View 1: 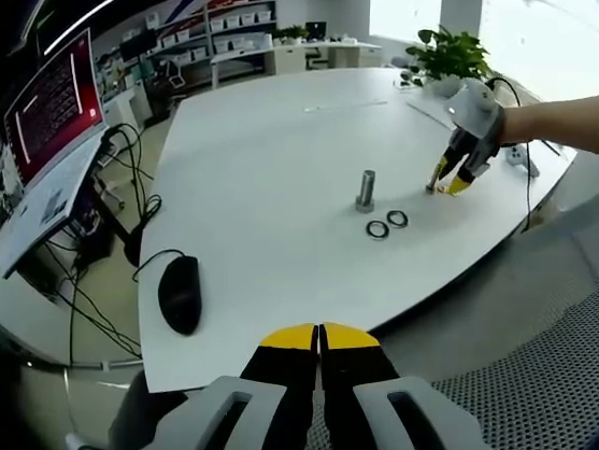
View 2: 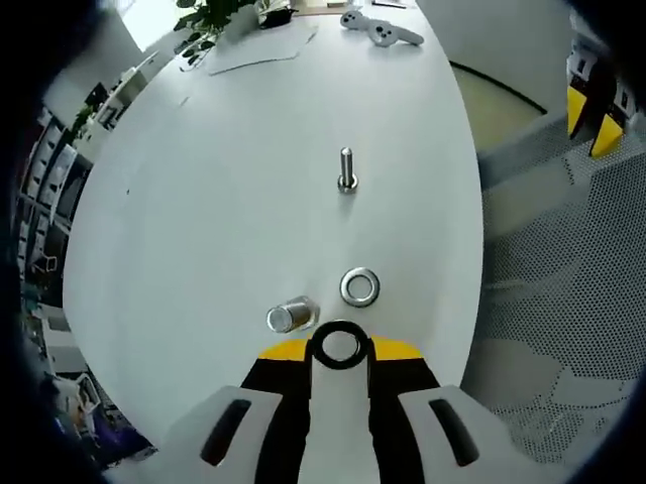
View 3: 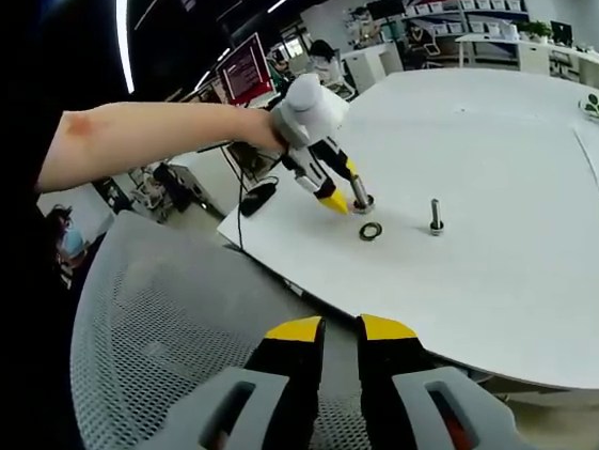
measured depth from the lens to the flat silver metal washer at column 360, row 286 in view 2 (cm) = 20
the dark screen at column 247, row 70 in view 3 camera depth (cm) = 69
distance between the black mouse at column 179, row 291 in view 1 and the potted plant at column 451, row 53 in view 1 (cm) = 117
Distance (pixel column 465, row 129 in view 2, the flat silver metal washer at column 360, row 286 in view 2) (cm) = 27
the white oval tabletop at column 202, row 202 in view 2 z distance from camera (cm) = 24
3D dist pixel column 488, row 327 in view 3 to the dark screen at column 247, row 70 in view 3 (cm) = 97
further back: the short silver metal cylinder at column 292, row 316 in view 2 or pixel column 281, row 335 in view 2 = pixel column 281, row 335 in view 2
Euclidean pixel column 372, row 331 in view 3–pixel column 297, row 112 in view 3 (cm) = 22
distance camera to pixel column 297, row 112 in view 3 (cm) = 22
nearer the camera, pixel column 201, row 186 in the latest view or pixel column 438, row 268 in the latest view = pixel column 438, row 268 in the latest view
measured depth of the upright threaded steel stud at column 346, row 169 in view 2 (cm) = 18
